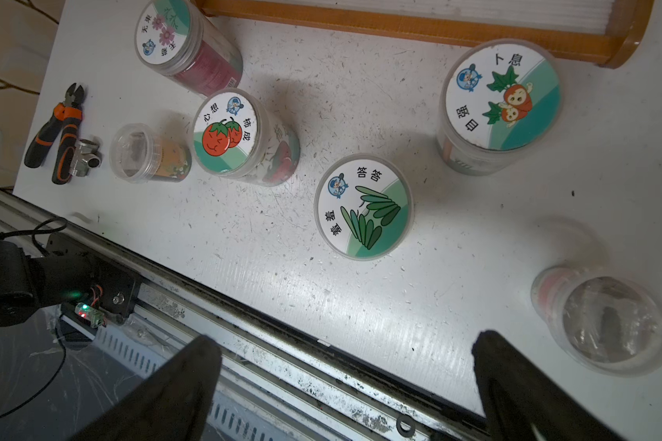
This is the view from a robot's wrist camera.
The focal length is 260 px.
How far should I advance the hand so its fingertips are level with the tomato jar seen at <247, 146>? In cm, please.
18.2
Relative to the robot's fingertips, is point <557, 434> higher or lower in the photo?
lower
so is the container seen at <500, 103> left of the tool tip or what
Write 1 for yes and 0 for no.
0
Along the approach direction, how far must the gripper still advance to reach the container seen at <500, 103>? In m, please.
0.142
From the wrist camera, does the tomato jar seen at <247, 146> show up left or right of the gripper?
left
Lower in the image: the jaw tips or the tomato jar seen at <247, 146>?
the jaw tips
